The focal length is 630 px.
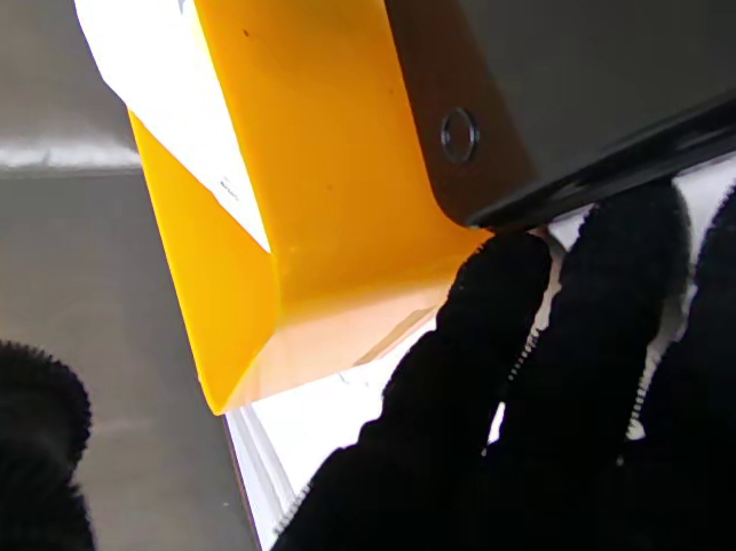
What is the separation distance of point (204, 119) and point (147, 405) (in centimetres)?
30.4

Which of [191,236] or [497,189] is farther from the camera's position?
[191,236]

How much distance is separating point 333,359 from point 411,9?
10.2cm

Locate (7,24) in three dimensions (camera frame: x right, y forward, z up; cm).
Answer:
(-28.1, 52.5, 19.8)

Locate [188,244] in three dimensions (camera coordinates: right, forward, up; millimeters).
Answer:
(-64, 237, 12)

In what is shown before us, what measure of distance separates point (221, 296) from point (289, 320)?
94mm

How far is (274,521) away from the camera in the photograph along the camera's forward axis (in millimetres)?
407

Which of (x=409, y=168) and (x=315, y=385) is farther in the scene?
(x=315, y=385)

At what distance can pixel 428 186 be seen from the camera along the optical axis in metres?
0.156

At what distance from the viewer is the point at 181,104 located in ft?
0.711

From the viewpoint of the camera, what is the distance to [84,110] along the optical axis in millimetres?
525

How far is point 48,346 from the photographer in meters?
0.447

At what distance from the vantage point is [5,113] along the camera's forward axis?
0.496m

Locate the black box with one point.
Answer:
[633, 13]

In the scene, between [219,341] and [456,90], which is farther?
[219,341]

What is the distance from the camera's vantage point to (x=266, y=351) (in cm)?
15.3

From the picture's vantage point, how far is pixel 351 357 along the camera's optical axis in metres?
0.202

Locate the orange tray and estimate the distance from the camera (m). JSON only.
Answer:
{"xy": [292, 113], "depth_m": 0.146}

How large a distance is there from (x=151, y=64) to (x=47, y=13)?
1.333ft
